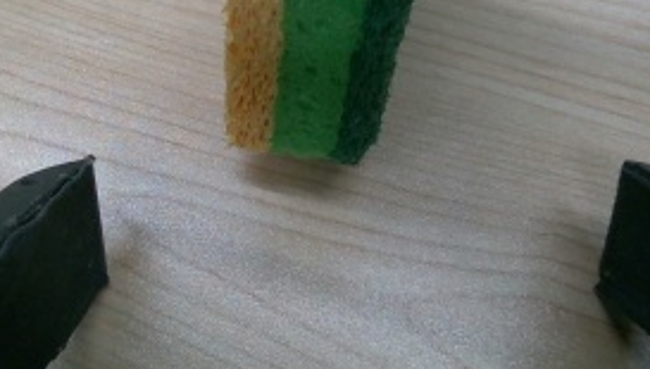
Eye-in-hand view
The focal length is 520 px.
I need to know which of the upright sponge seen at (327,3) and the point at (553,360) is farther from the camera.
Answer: point at (553,360)
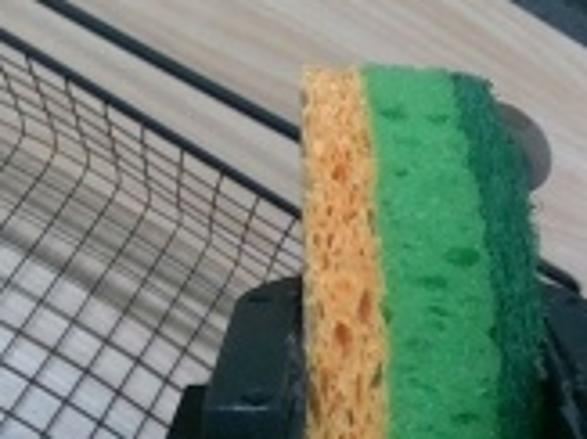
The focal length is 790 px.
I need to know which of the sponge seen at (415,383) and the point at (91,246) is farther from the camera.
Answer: point at (91,246)
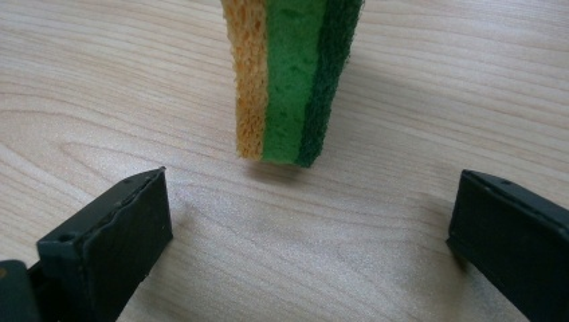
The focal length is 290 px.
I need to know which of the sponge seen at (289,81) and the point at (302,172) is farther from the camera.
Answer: point at (302,172)
